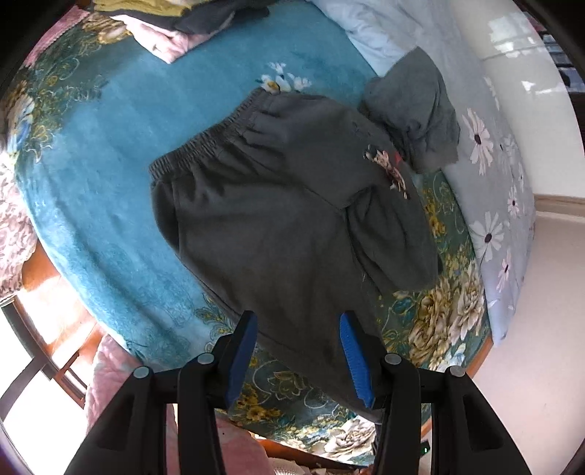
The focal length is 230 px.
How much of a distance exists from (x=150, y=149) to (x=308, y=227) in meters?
0.283

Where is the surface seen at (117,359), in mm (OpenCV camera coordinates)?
(-316, 196, 277)

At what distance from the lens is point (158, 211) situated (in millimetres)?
281

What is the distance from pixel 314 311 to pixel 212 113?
0.364 metres

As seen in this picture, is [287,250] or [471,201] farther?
[471,201]

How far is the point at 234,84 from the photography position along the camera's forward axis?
0.302m

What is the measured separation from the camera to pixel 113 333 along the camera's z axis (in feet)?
0.906

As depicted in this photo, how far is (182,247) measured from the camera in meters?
0.290

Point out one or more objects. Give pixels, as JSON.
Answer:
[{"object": "teal floral blanket", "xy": [109, 145]}, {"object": "pale blue flowered quilt", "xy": [494, 182]}]

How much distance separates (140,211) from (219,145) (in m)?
0.158

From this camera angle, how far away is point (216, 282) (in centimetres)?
30.2

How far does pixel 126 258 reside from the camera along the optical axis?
282 millimetres

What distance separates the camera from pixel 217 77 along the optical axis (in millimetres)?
288

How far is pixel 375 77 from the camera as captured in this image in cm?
35.4

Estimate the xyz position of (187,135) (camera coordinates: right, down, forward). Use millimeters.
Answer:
(-168, -183, 293)

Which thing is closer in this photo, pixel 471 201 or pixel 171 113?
pixel 171 113

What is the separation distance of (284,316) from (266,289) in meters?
0.051

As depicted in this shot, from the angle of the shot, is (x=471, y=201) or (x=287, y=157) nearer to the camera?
(x=287, y=157)
